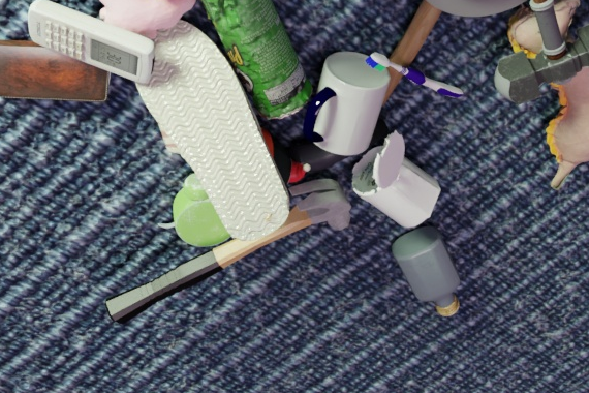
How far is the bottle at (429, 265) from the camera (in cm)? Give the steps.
Opposite edges: (409, 231), (451, 314)
Actual span across the line of sight ≈ 13.3 cm
Span in the image = sqrt((451 - 409)^2 + (314 - 231)^2) = 93 px
Focal length ≈ 950 px
Depth = focal length * actual span / span in the image = 950 * 13.3 / 93 = 135.9 cm
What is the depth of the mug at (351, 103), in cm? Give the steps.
Opposite edges: (363, 53), (329, 153)
Actual span across the line of sight ≈ 12.3 cm
Span in the image = sqrt((363 - 329)^2 + (153 - 53)^2) = 106 px
Depth = focal length * actual span / span in the image = 950 * 12.3 / 106 = 110.2 cm
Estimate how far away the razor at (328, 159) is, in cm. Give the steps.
Opposite edges: (290, 158), (389, 131)
Actual span across the line of sight ≈ 12.8 cm
Span in the image = sqrt((389 - 290)^2 + (158 - 131)^2) = 103 px
Depth = focal length * actual span / span in the image = 950 * 12.8 / 103 = 118.1 cm
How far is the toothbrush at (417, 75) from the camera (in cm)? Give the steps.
Opposite edges: (367, 57), (463, 95)
Actual span across the line of sight ≈ 12.3 cm
Span in the image = sqrt((463 - 367)^2 + (95 - 57)^2) = 103 px
Depth = focal length * actual span / span in the image = 950 * 12.3 / 103 = 113.4 cm
